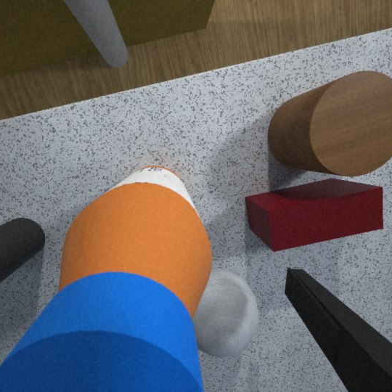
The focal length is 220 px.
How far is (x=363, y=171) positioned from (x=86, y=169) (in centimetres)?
17.5

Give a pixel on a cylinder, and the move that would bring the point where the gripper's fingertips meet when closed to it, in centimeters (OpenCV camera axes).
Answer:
(341, 126), offset (7.3, -8.4, 0.2)

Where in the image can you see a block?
[314,213]

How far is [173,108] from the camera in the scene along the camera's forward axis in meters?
0.16

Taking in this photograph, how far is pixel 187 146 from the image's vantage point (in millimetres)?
163

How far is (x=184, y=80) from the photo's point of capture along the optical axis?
15.3cm

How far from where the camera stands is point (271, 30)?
2.780 feet

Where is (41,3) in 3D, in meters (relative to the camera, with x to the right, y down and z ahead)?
(-0.364, -0.452, 0.482)

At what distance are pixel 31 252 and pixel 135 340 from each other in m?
0.16

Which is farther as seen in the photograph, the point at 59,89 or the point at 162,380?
the point at 59,89

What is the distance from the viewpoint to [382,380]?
2.73 inches

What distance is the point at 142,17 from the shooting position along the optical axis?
646 mm

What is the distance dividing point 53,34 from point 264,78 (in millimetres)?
748

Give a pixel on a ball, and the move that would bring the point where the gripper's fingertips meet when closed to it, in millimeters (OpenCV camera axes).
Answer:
(225, 315), offset (14, 25, 13)

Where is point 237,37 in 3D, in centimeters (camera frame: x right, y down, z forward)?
(14.8, -58.9, 83.5)

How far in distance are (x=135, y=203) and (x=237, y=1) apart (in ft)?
3.42

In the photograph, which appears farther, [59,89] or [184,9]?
[59,89]

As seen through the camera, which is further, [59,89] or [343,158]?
[59,89]

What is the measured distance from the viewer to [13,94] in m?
0.76

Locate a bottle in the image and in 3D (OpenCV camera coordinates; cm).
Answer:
(121,309), at (-1.1, 1.6, 3.0)

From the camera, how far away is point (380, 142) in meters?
0.13
